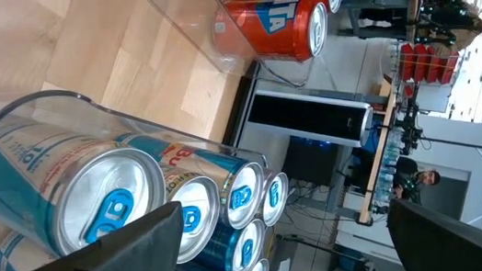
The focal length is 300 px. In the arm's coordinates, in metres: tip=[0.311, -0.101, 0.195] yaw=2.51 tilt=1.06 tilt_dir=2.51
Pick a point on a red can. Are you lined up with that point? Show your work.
Red can: pixel (282, 24)
Spot straight below the gripper: (153, 178)
Error right in the picture ≈ 0.217 m
Error up in the picture ≈ 0.082 m
Picture right, in the arm's axes = (cos(yaw), sin(yaw)) = (cos(2.51), sin(2.51)) = (-0.807, 0.590)
Picture up, in the arm's axes = (-sin(yaw), cos(yaw)) = (-0.590, -0.807)
Move = error right · picture right + error up · picture up = 0.217 · (-0.807, 0.590) + 0.082 · (-0.590, -0.807) = (-0.223, 0.062) m
Goal = tip + move = (0.311, -0.101) + (-0.223, 0.062) = (0.088, -0.039) m
Distance to move = √((-0.223)² + 0.062²) = 0.231 m
Lined up (within 0.02 m)? 0.231 ≥ 0.02, so no
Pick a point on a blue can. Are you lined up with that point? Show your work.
Blue can: pixel (230, 255)
Spot straight below the gripper: (153, 178)
Error right in the picture ≈ 0.070 m
Error up in the picture ≈ -0.094 m
Picture right, in the arm's axes = (cos(yaw), sin(yaw)) = (cos(2.51), sin(2.51)) = (-0.807, 0.590)
Picture up, in the arm's axes = (-sin(yaw), cos(yaw)) = (-0.590, -0.807)
Move = error right · picture right + error up · picture up = 0.070 · (-0.807, 0.590) + (-0.094) · (-0.590, -0.807) = (-0.001, 0.117) m
Goal = tip + move = (0.311, -0.101) + (-0.001, 0.117) = (0.310, 0.016) m
Distance to move = √((-0.001)² + 0.117²) = 0.117 m
Lined up (within 0.02 m)? 0.117 ≥ 0.02, so no
